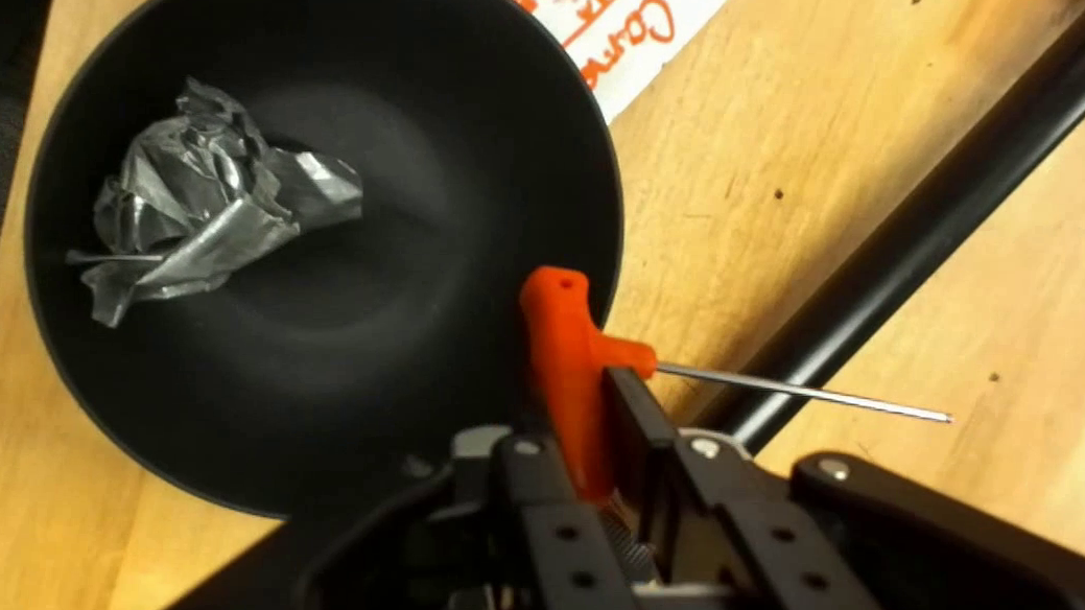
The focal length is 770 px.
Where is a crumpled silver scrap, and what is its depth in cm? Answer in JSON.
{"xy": [199, 204], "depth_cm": 23.4}
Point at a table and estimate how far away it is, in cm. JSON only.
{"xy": [34, 542], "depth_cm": 29.7}
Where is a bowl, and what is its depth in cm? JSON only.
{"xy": [388, 261], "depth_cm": 28.9}
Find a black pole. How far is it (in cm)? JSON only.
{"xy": [922, 234], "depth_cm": 30.5}
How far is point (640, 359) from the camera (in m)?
0.176
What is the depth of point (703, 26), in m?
0.296
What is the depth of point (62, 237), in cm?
21.3
